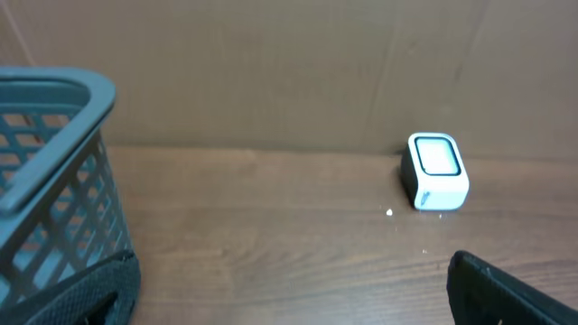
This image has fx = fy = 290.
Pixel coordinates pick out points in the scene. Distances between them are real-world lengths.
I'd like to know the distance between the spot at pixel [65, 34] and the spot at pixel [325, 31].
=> 45.2 cm
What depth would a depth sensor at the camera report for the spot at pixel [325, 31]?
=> 49.2 cm
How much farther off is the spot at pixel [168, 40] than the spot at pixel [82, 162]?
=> 28.2 cm
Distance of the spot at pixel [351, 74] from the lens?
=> 53.8 cm
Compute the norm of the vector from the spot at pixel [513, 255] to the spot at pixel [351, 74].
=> 39.8 cm
